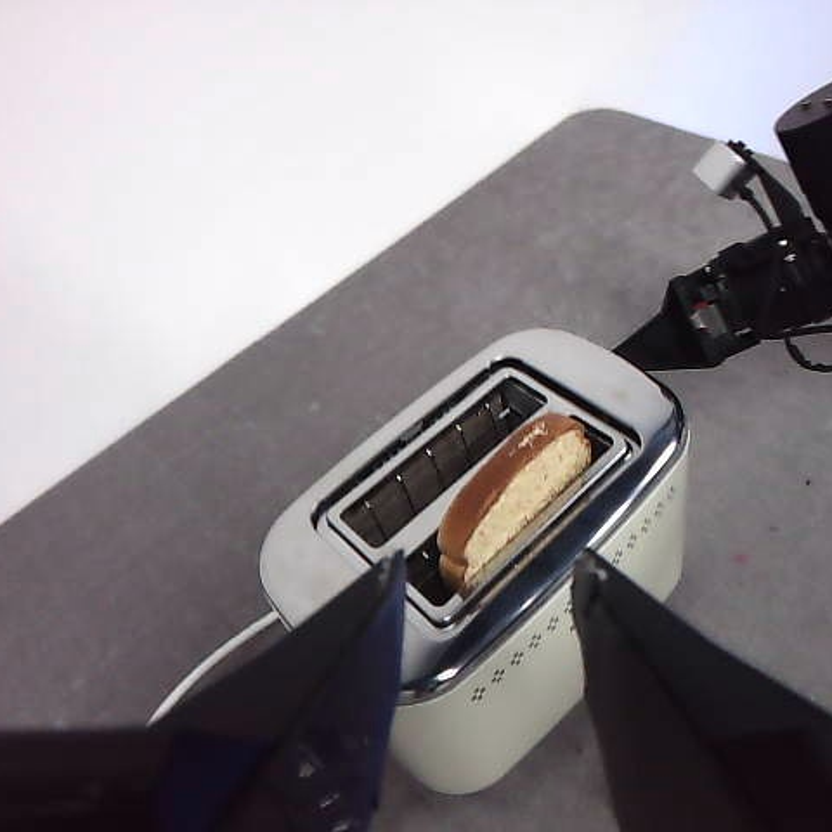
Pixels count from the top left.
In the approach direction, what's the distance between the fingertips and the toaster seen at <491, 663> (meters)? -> 0.22 m
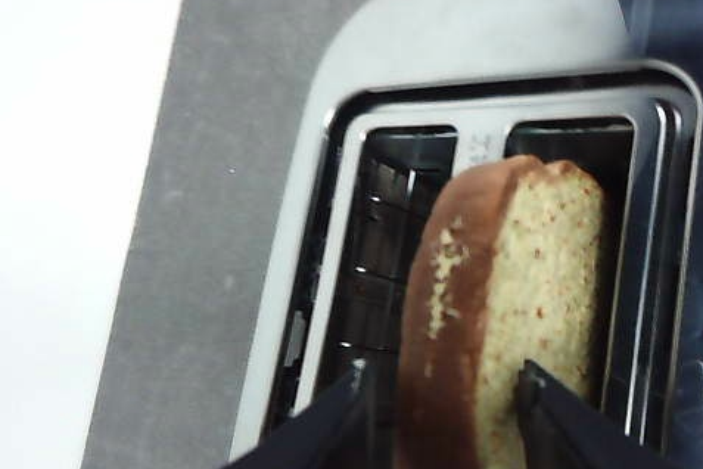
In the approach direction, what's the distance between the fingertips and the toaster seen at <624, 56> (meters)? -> 0.08 m
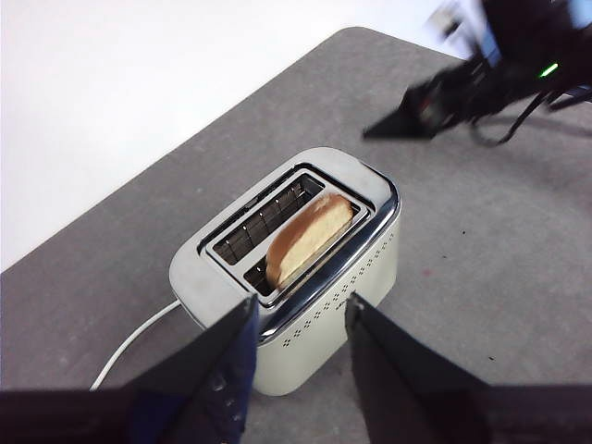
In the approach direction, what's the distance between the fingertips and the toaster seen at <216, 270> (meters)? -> 0.28 m
